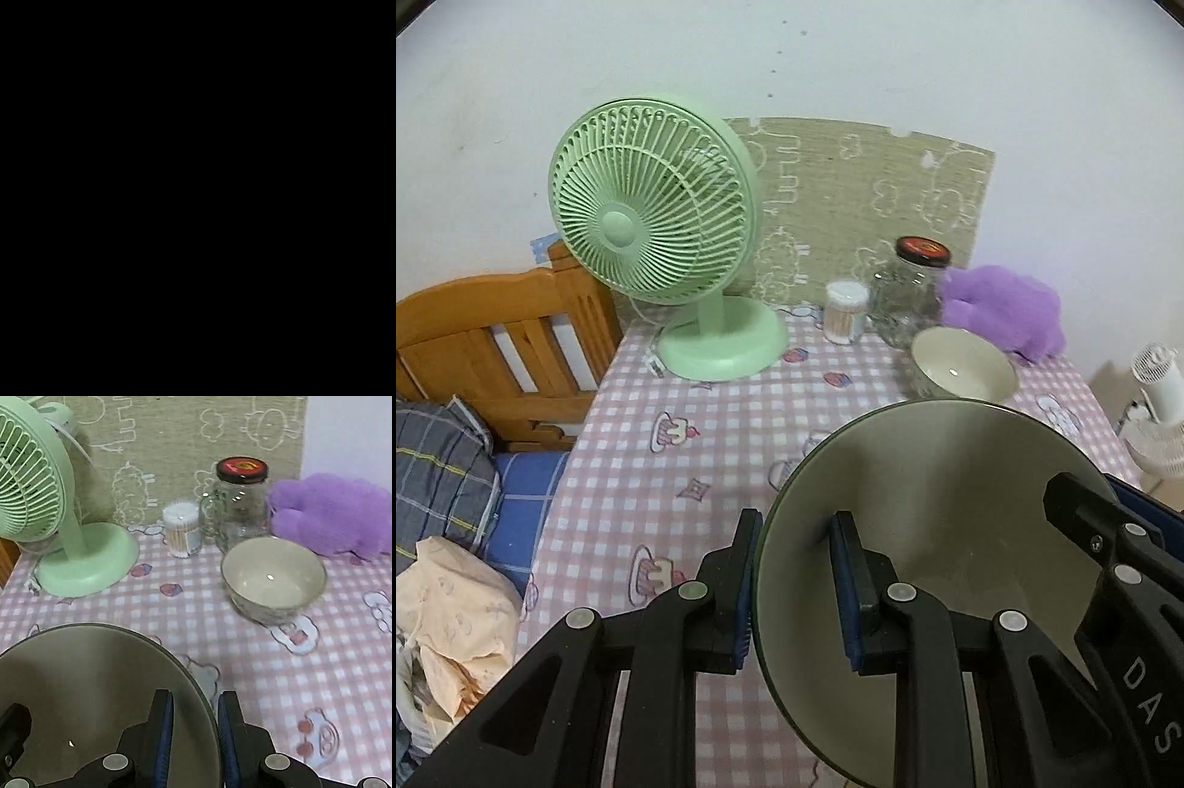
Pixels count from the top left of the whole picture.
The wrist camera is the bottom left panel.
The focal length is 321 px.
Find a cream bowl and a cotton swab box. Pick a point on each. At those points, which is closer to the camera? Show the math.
Cream bowl: pixel (272, 578), depth: about 40.4 cm
Cotton swab box: pixel (181, 529), depth: about 44.7 cm
Compare the depths: 40.4 < 44.7
Answer: cream bowl
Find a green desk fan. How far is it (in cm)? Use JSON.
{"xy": [8, 498], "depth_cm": 27.1}
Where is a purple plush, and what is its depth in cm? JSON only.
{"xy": [336, 513], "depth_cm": 43.2}
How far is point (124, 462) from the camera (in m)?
0.467
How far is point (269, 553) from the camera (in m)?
0.400
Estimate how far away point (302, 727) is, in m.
0.308
